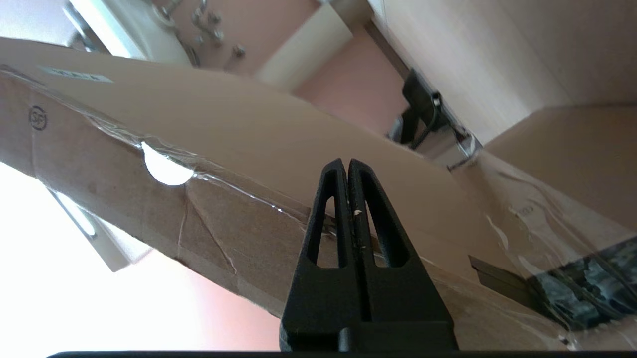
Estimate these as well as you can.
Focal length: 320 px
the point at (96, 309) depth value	6 ft
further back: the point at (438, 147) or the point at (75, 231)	the point at (75, 231)
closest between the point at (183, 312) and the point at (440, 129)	the point at (440, 129)
